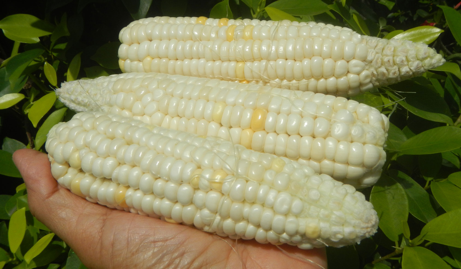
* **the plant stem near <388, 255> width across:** 0.2 cm
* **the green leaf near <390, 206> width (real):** 2.0 cm
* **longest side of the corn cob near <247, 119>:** 18.9 cm
